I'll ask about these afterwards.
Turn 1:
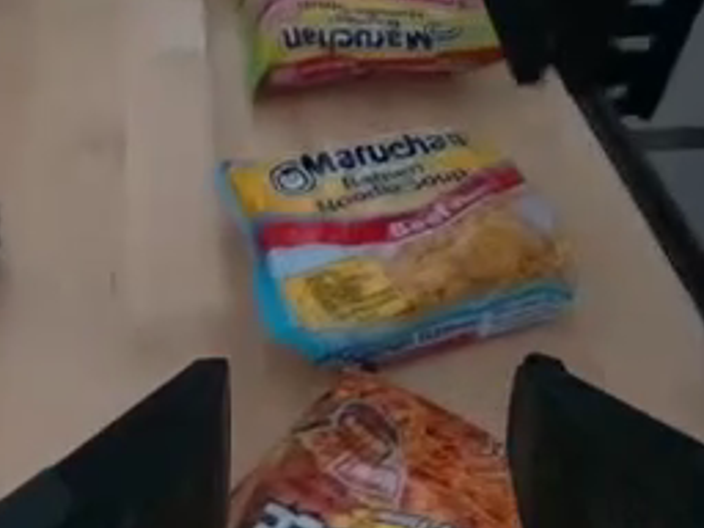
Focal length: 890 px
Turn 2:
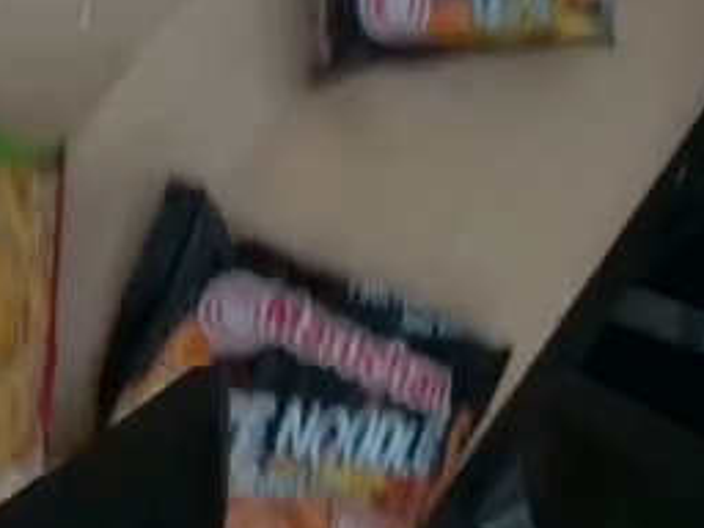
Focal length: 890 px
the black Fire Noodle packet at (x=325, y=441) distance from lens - 30 cm
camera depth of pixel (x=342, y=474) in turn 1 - 29 cm
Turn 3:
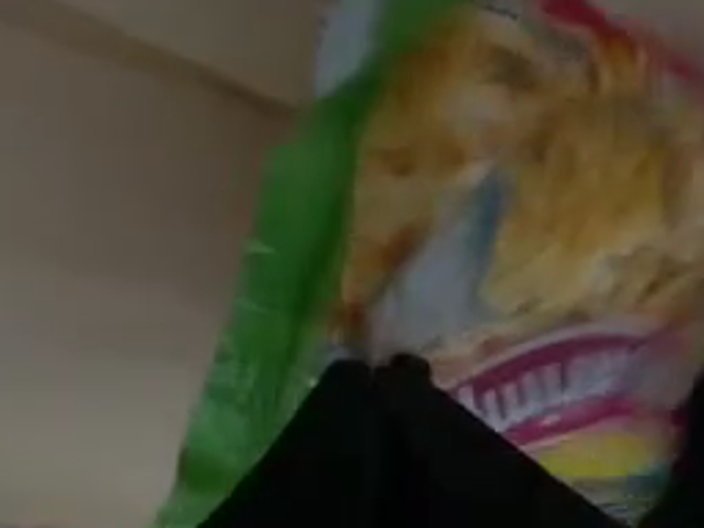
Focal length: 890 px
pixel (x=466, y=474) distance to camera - 8 cm
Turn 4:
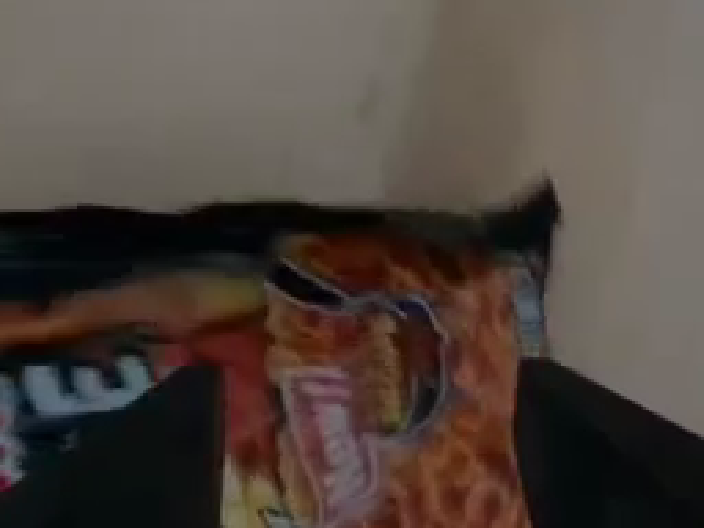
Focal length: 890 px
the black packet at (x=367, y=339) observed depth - 14 cm
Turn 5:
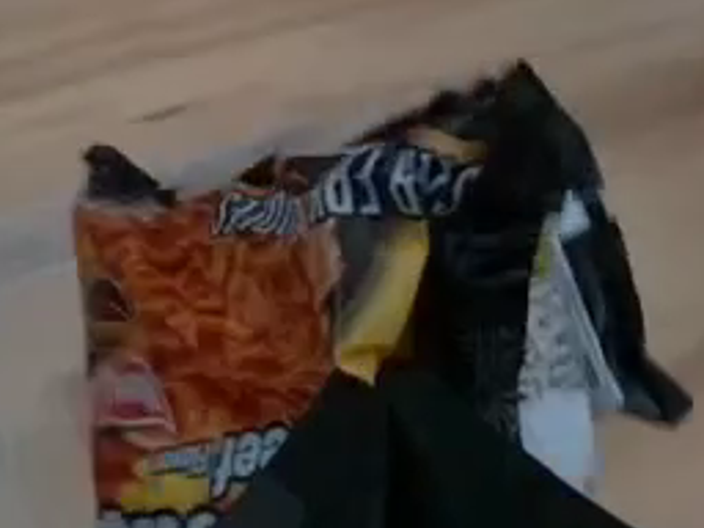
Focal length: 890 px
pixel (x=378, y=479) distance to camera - 7 cm
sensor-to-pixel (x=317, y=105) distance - 39 cm
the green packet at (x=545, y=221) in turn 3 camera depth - 15 cm
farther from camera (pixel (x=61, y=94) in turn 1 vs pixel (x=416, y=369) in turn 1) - pixel (x=61, y=94) in turn 1
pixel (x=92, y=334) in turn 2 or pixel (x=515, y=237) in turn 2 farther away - pixel (x=515, y=237) in turn 2
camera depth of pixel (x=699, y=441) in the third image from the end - 22 cm
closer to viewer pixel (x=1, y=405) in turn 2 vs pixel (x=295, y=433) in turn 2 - pixel (x=1, y=405) in turn 2
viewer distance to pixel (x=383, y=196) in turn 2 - 33 cm
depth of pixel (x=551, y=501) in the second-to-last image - 10 cm
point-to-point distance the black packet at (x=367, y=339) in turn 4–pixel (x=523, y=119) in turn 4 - 6 cm
